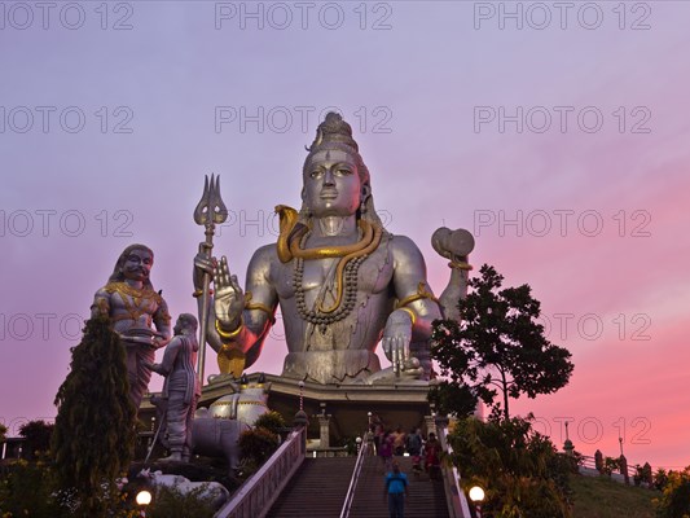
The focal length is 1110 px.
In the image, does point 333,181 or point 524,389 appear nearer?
point 524,389

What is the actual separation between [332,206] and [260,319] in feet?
12.5

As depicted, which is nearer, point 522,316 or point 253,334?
point 522,316

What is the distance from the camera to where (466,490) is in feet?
51.4

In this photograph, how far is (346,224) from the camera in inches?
1272

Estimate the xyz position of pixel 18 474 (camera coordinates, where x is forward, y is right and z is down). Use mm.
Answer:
(13449, -3951, 2610)

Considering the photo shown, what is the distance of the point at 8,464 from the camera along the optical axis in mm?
16673

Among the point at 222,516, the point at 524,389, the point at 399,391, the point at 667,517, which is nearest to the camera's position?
the point at 222,516

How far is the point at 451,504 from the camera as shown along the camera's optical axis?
52.3 feet

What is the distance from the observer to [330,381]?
1187 inches

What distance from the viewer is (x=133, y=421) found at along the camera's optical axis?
14.7 metres

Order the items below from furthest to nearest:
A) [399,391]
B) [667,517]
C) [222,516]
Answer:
[399,391]
[667,517]
[222,516]

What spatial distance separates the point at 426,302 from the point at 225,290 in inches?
218

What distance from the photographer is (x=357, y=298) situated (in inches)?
1226

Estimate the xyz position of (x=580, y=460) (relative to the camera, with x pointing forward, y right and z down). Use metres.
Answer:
(26.39, 5.59, 4.78)

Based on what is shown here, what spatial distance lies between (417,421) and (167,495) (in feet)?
48.1

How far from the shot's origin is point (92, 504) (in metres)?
13.7

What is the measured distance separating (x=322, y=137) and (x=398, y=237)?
383cm

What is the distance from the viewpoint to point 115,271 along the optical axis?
23.0 meters

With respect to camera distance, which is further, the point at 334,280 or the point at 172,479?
the point at 334,280

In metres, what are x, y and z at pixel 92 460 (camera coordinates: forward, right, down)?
(13.87, -3.15, 2.51)

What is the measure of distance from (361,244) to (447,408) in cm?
1131

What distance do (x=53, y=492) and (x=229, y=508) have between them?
2.21 m
